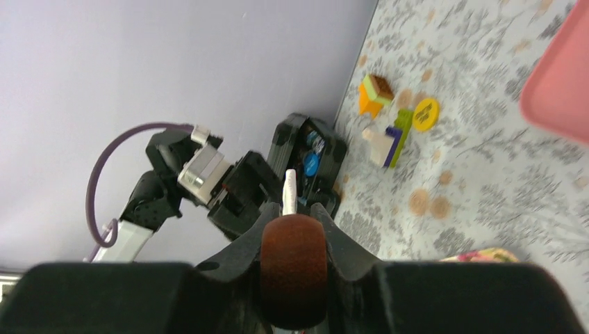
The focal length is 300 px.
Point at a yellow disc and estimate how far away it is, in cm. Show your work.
Position in the image: (426, 114)
Endpoints: (418, 130), (434, 99)
Size in pixels = √((434 − 418)² + (130 − 99)²) = 35 px
True size ≈ 4.9 cm
Distance from the camera = focal length × true size ÷ size in pixels = 300 × 4.9 ÷ 35 = 42.0 cm
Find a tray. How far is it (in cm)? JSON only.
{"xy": [553, 104], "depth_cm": 27.6}
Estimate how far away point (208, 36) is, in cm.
71.2
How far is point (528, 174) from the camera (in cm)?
28.8
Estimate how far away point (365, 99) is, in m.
0.57
